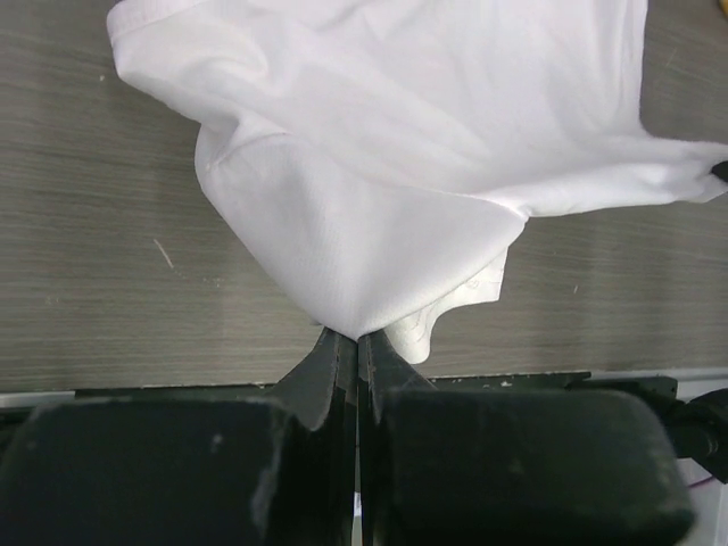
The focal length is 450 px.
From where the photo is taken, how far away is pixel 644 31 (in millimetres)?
508

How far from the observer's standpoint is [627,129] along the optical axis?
19.87 inches

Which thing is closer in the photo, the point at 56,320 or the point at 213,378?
the point at 56,320

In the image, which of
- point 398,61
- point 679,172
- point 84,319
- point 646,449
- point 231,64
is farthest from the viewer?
point 679,172

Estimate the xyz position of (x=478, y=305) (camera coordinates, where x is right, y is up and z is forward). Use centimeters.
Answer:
(11.2, -3.0, 44.4)

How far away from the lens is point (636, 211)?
52.9 centimetres

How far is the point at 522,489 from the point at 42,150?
1.172 feet

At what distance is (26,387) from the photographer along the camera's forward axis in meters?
0.299

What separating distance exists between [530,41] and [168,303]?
0.416 meters

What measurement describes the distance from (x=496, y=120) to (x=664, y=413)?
1.169 feet

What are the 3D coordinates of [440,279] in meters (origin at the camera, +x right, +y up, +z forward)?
(0.026, -0.001, 0.154)

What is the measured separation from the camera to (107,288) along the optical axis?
314 millimetres

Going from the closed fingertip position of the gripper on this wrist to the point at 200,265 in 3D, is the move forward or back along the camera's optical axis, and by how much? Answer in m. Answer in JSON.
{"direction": "forward", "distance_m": 0.188}

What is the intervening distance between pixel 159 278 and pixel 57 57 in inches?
6.23

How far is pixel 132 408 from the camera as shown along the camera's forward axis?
0.111ft

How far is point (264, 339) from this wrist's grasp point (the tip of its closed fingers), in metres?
0.229

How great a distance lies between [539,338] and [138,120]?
0.427m

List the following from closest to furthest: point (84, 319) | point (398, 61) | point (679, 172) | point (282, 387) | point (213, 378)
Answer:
point (282, 387)
point (84, 319)
point (213, 378)
point (398, 61)
point (679, 172)

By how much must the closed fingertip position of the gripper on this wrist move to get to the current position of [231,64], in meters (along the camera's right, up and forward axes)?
(-0.084, 0.156, 0.140)

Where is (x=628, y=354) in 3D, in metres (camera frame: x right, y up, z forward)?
(0.323, -0.097, 0.544)

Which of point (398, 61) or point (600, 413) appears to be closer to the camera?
point (600, 413)

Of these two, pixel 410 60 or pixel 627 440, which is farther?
pixel 410 60

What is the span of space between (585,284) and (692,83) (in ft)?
0.980

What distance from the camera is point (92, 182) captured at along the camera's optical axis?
0.999 feet

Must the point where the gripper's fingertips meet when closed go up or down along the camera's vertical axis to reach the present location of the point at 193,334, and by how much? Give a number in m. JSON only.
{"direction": "down", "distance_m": 0.027}

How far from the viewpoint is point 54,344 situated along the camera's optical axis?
303 millimetres

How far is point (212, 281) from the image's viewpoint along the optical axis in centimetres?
34.2
